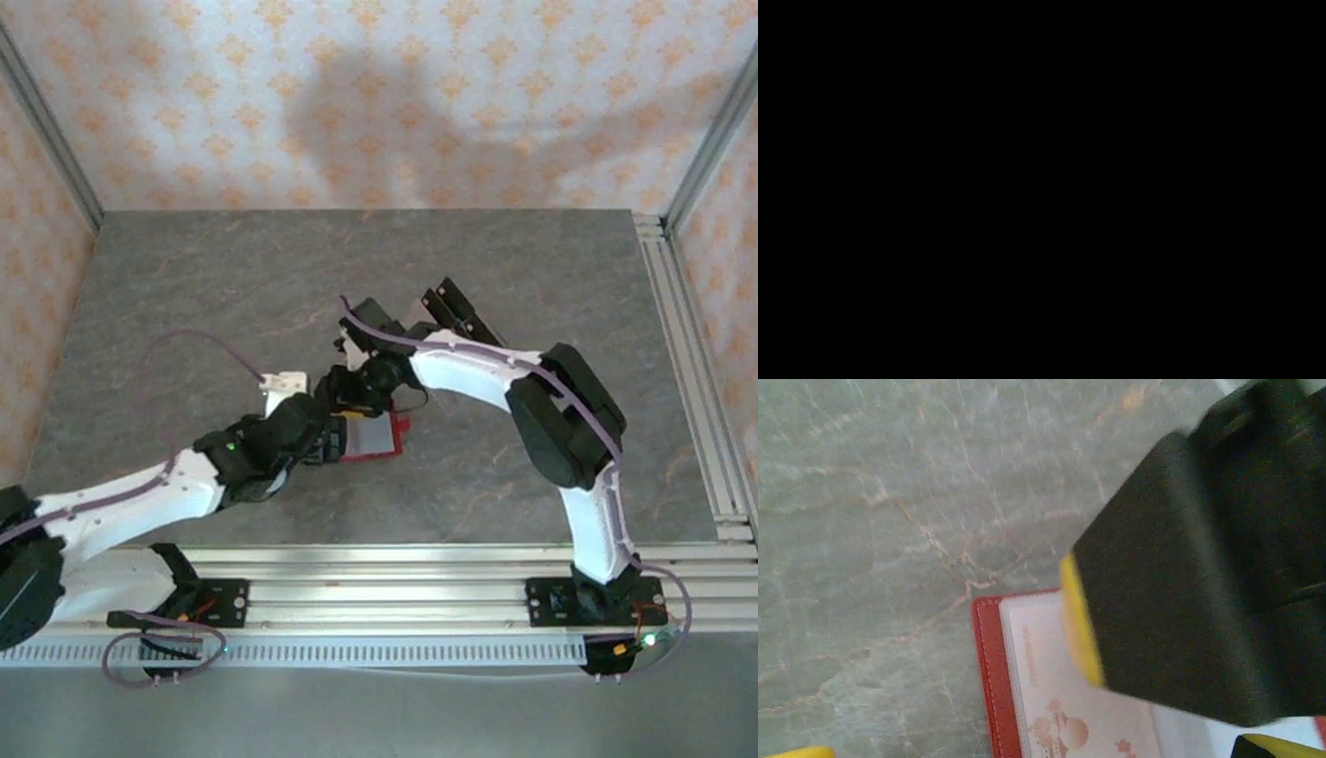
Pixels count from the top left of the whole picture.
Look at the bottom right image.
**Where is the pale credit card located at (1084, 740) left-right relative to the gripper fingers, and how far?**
right by 2.3 cm

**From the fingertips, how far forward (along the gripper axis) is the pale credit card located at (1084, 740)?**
6.4 cm

